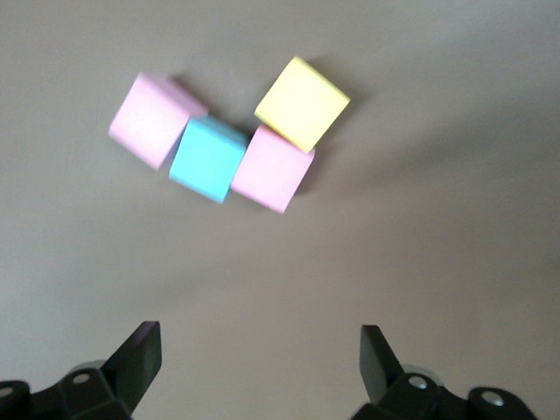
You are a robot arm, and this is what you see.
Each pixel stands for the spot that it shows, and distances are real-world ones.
Give an estimate of the distance between the point at (367, 262) and the point at (282, 346). A rough figure will do.
Roughly 0.17 m
How far away from the viewer does the point at (367, 262) sit? A rough figure will do.
Roughly 0.41 m
From where this photo was taken, how far away is the point at (341, 241)? A rough figure will do.
Roughly 0.41 m
Estimate, in the real 3D scene, the distance from the point at (201, 36) to the point at (450, 344). A rough figure will do.
Roughly 0.48 m
Estimate the camera's range to the point at (450, 344). A rough figure will do.
Roughly 0.44 m
